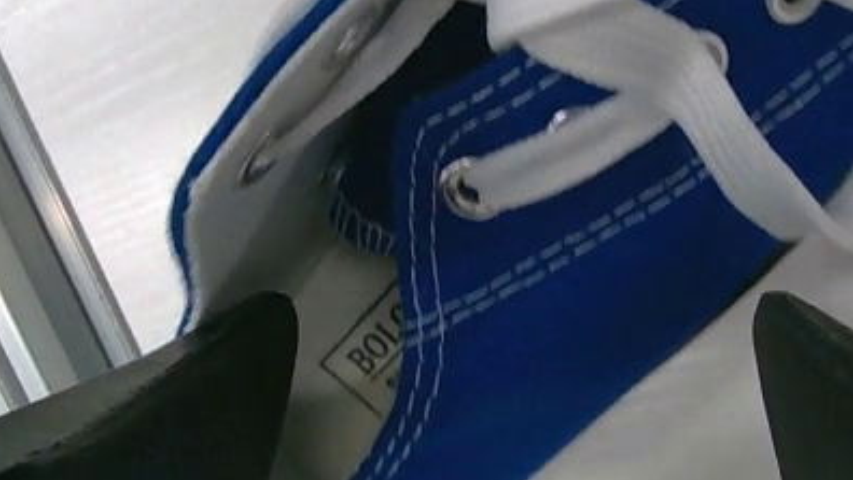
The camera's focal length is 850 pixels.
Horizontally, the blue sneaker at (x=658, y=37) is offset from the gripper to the right.
